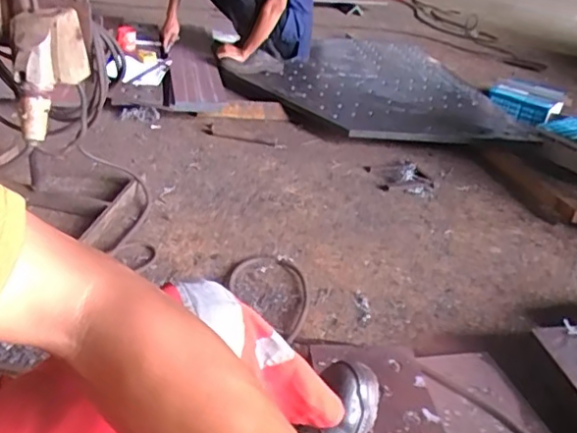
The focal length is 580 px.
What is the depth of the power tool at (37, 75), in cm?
121.3
